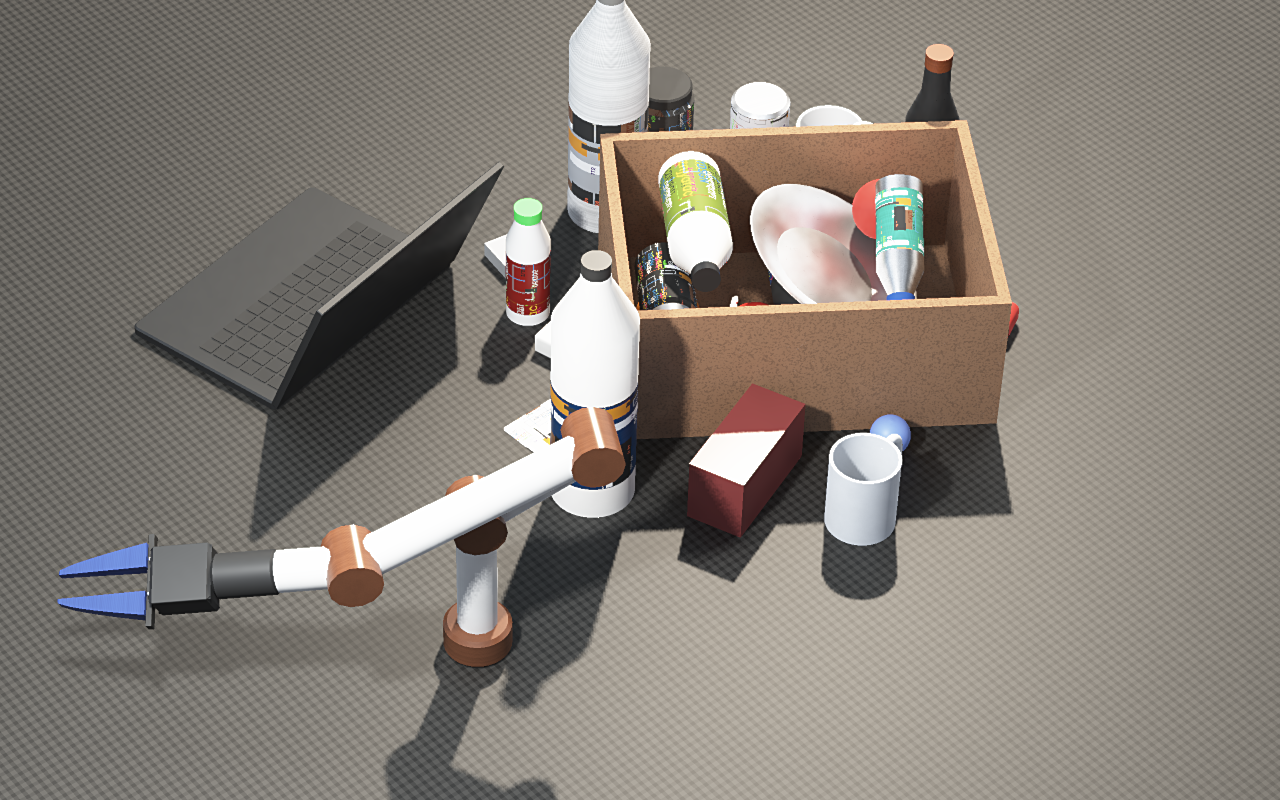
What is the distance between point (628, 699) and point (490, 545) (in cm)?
21.8

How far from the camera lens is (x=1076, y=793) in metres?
3.306

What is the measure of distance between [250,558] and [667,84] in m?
0.935

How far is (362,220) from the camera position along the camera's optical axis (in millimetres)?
3876

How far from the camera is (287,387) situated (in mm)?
3625

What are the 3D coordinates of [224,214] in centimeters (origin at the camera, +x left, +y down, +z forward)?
(46.6, -20.8, 389.7)

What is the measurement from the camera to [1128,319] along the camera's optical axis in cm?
380.2

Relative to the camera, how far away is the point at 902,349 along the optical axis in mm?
3591

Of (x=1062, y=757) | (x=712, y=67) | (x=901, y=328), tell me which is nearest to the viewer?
(x=1062, y=757)

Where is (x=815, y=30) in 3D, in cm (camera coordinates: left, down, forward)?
(-21.1, -44.4, 416.9)

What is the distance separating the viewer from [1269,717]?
3.382 meters

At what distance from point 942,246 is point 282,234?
0.735 metres

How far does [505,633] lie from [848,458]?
41.3cm

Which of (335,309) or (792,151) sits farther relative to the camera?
(792,151)

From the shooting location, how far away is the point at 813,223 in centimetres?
374.5

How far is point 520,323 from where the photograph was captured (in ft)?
12.375

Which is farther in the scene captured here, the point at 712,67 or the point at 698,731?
the point at 712,67
